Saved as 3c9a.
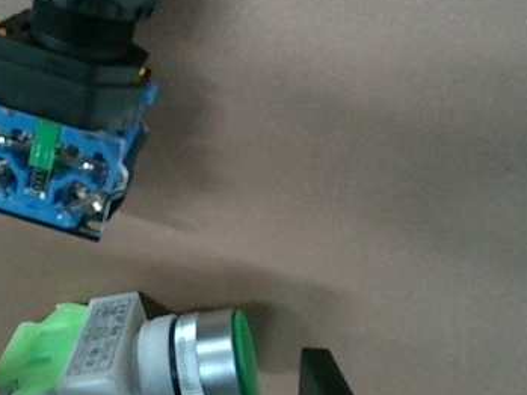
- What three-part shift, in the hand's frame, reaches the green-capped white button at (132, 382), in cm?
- In the end effector's own frame, reaching the green-capped white button at (132, 382) takes a move of 0.1 cm to the left, 1.5 cm up and 2.9 cm back.
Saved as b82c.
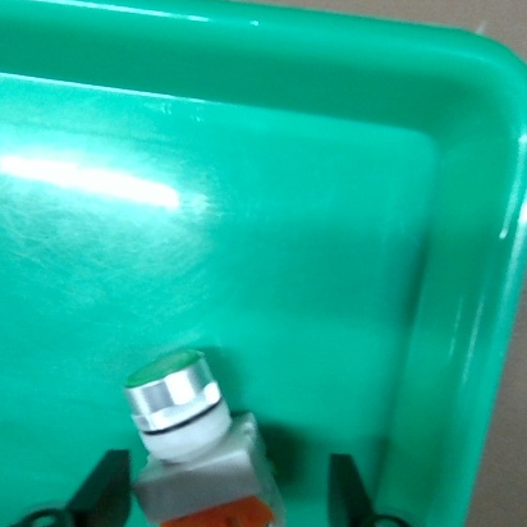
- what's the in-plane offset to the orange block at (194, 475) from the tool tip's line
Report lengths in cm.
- Depth aside, aligning with the orange block at (194, 475) needs a move of 0.8 cm to the left and 1.6 cm up.
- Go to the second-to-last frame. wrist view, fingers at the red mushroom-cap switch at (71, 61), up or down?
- Judging by the wrist camera, the tool tip reaches alignment with the red mushroom-cap switch at (71, 61) by moving up.
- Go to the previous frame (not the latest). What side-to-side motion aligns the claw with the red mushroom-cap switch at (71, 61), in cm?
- With respect to the gripper tips, the lateral displacement of the red mushroom-cap switch at (71, 61) is 1.0 cm to the left.
